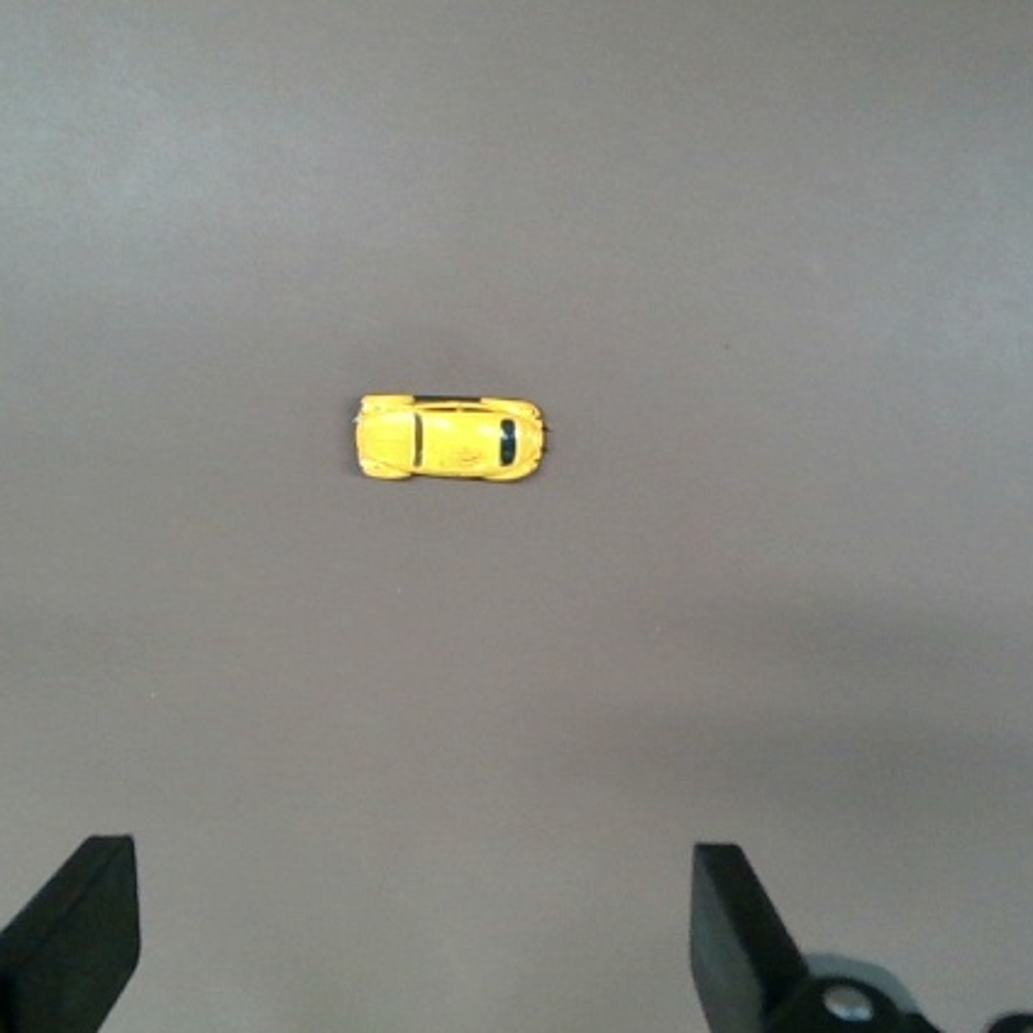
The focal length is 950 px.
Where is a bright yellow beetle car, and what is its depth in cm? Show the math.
Location: (406, 431)
Edges: (357, 435), (542, 439)
Size in pixels = sqrt((542 - 357)^2 + (439 - 435)^2) = 185 px
Real size ≈ 10.4 cm
Distance from the camera = focal length * real size / size in pixels = 950 * 10.4 / 185 = 53.4 cm
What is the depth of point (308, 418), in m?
0.556
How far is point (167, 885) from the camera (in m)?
0.613
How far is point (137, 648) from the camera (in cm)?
58.4
